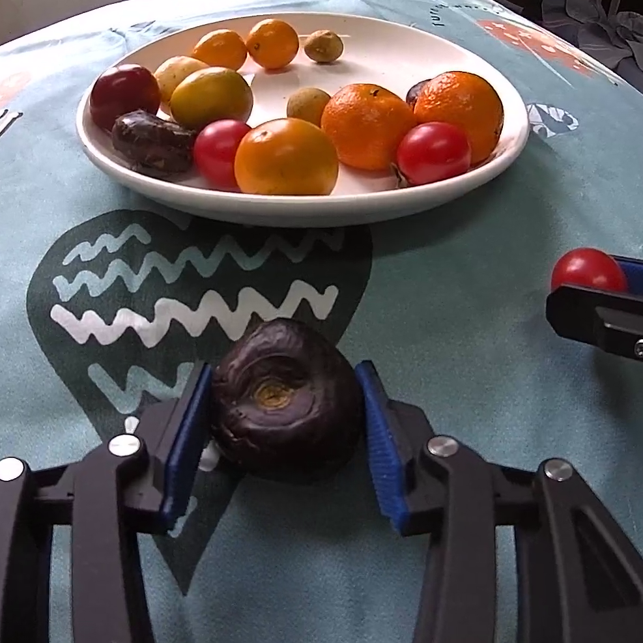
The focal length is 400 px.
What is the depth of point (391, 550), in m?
0.089
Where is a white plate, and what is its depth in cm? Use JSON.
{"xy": [392, 56], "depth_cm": 26.1}
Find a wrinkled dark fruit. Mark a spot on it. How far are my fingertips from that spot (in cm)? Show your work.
Where the fingertips would meet: at (281, 372), depth: about 13.1 cm
Wrinkled dark fruit: at (287, 394), depth: about 10.2 cm
Ahead = object depth - fingertip depth = 10.2 - 13.1 = -2.9 cm
Right of the fingertips: about 0.2 cm
Down from the fingertips: about -0.2 cm
Straight-line distance = sqrt(ahead^2 + right^2 + down^2) = sqrt((-2.9)^2 + 0.2^2 + (-0.2)^2) = 2.9 cm
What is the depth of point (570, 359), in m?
0.119
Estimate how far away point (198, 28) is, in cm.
26.8
